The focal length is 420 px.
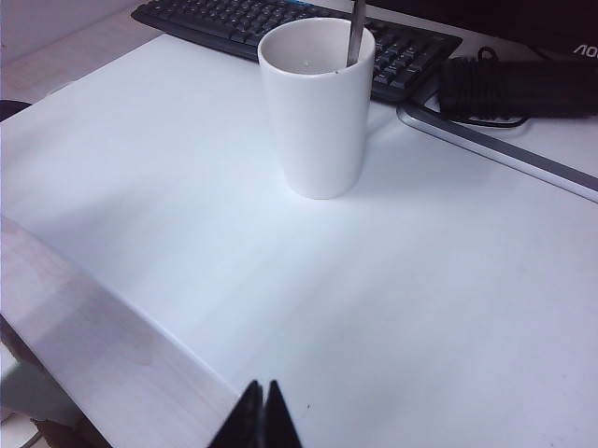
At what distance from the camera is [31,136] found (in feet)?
1.507

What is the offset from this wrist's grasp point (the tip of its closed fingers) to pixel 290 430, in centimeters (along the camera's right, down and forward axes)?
(0.6, 0.1, -1.7)

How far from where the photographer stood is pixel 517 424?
243 mm

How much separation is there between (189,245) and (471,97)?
0.970ft

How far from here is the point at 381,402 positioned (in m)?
0.257

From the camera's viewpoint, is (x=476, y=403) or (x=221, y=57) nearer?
(x=476, y=403)

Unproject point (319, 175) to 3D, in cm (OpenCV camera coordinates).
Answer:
(1.2, -3.9, 34.9)

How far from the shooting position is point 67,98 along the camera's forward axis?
504mm

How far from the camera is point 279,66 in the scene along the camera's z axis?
0.326 m

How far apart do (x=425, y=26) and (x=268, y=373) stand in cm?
48.1

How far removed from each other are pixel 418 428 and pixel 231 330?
0.133 meters

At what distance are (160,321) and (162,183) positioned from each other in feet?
0.478

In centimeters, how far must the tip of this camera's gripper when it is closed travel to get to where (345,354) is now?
19.2

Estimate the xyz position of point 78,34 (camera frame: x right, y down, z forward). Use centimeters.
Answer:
(-38.7, -32.4, 73.1)

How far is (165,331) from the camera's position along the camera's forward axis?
0.978 feet

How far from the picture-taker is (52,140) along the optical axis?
45.2cm

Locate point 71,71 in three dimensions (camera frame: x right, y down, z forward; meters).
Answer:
(-0.354, -0.230, 0.649)

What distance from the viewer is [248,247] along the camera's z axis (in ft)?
1.117

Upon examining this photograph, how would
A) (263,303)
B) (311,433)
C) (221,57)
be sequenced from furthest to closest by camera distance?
(221,57) > (263,303) > (311,433)

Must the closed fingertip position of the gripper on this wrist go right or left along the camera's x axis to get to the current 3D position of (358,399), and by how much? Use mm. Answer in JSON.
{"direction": "right", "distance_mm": 42}

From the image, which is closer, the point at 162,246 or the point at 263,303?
the point at 263,303

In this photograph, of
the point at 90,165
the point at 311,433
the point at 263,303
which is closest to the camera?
the point at 311,433

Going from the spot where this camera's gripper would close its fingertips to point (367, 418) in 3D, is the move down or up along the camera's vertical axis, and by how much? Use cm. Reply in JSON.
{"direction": "down", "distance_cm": 7.8}

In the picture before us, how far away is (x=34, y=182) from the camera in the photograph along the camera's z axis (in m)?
0.411

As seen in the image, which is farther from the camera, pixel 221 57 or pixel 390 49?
pixel 221 57

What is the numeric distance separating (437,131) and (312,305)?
22.2cm

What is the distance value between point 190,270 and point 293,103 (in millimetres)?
149
